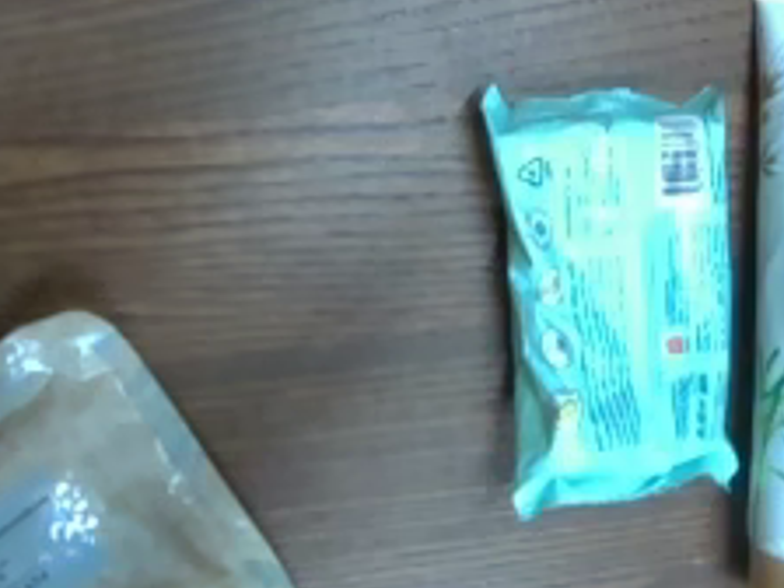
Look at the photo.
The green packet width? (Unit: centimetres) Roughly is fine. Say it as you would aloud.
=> seven centimetres
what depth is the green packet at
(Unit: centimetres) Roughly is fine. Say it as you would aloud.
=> thirty-five centimetres
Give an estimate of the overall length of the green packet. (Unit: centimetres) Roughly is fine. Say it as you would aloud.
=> thirteen centimetres
